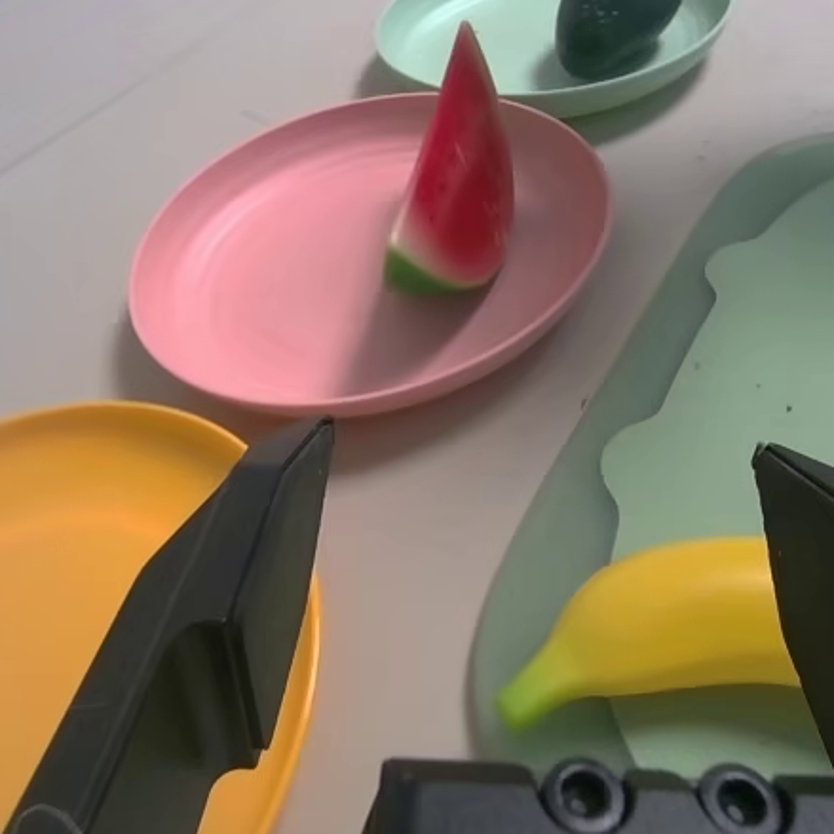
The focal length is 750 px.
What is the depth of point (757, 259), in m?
0.286
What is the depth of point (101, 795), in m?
0.062
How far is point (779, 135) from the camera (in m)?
0.343
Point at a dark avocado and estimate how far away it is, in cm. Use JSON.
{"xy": [620, 6], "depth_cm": 36.6}
